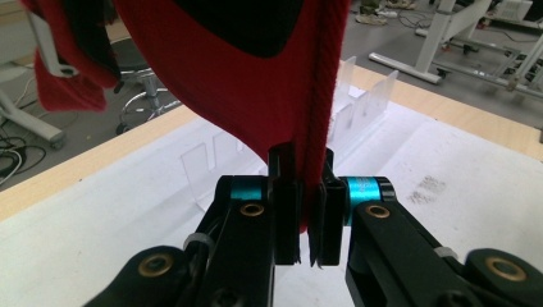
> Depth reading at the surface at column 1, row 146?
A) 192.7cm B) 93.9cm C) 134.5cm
C)
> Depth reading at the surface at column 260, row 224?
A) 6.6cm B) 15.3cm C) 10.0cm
A)
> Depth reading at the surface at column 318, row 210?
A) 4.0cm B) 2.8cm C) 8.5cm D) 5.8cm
C)
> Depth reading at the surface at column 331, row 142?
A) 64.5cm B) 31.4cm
B)
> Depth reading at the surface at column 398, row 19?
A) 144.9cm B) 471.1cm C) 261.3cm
C)
